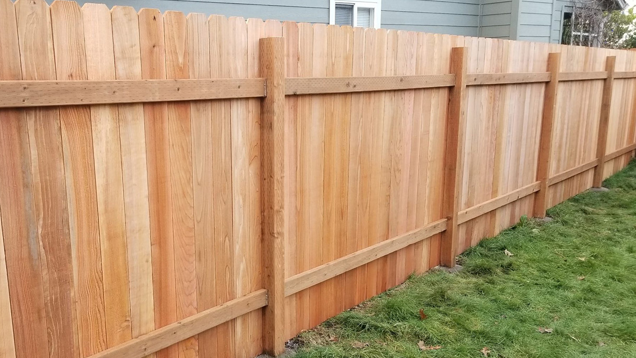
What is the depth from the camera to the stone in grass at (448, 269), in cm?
605.9
